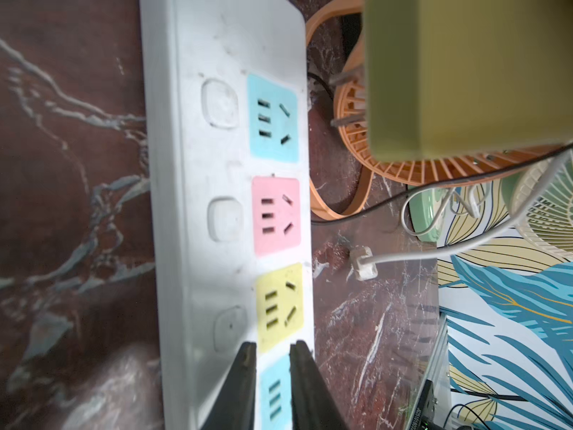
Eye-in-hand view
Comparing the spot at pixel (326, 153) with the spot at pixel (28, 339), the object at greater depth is the spot at pixel (326, 153).
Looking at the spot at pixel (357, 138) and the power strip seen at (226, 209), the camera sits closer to the power strip seen at (226, 209).
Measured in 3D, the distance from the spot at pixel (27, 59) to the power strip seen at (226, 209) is 3.1 inches.
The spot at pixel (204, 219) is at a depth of 3.5 inches.
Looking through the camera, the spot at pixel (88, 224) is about 3.3 inches away.
